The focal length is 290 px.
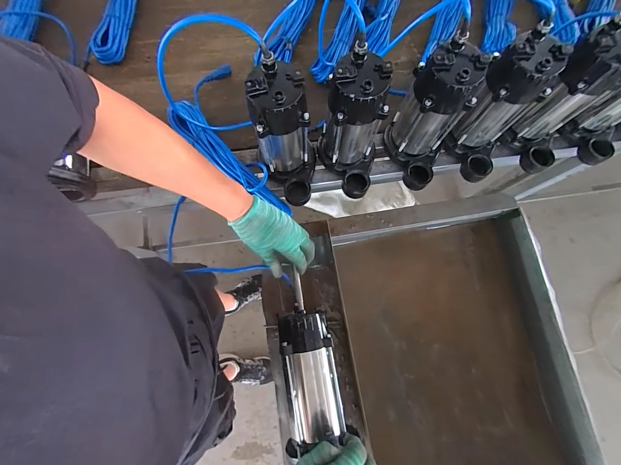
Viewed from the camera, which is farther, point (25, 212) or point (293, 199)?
point (293, 199)

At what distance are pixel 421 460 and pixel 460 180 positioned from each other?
3.202 ft

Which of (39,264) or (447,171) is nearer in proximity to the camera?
(39,264)

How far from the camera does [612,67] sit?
45.0cm

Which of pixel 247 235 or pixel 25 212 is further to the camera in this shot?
pixel 247 235

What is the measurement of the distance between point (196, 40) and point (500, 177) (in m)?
1.105

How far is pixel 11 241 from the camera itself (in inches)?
7.61

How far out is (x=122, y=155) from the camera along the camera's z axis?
374 millimetres

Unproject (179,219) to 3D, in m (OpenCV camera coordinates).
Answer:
(-0.608, -0.059, 1.339)

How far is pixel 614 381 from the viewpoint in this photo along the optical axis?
1.450 meters

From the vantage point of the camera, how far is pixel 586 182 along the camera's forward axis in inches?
75.41

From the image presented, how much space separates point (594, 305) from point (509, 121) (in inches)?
53.32

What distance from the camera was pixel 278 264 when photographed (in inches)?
19.91

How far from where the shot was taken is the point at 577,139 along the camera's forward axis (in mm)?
662

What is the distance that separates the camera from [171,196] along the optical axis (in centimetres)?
62.2

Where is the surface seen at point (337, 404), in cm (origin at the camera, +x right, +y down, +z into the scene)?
(4.5, 28.5, 47.8)

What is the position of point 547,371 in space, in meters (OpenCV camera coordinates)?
(0.517, 0.304, 0.630)

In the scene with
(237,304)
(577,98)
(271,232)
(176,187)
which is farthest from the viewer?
(237,304)

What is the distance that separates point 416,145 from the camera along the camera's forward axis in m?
0.603

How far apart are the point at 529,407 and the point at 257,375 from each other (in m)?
0.945

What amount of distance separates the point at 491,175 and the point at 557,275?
788 millimetres

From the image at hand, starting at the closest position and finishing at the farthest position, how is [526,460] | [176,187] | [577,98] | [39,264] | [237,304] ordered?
[39,264] < [176,187] < [577,98] < [526,460] < [237,304]

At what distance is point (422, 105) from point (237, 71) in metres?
0.452
